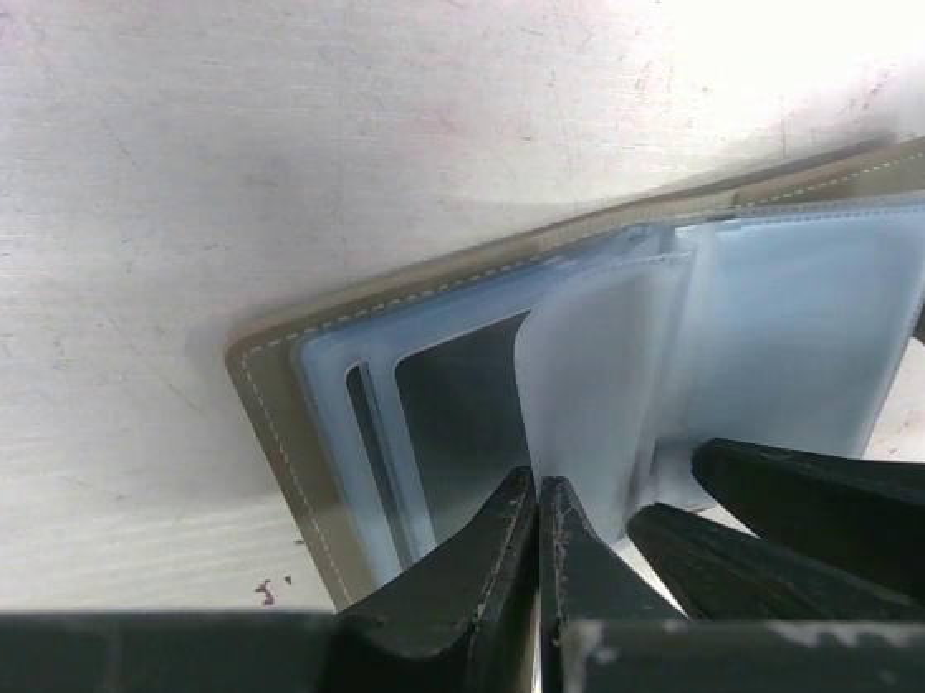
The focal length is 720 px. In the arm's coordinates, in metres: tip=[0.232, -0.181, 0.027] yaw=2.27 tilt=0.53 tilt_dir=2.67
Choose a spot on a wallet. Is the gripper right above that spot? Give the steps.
Wallet: pixel (699, 315)
Going straight down, the gripper lands at: (510, 444)
Gap right in the picture ≈ 0.047 m
Gap up in the picture ≈ 0.020 m
Picture right, in the arm's axes = (cos(yaw), sin(yaw)) = (cos(2.27), sin(2.27)) = (-0.644, 0.765)
Picture up, in the arm's axes = (-sin(yaw), cos(yaw)) = (-0.765, -0.644)
Move = gap right × picture right + gap up × picture up = 0.047 × (-0.644, 0.765) + 0.020 × (-0.765, -0.644) = (-0.046, 0.023) m
Goal = tip + move = (0.232, -0.181) + (-0.046, 0.023) = (0.186, -0.158) m
Distance to move = √((-0.046)² + 0.023²) = 0.051 m
Lined up (within 0.02 m)? 0.051 ≥ 0.02, so no
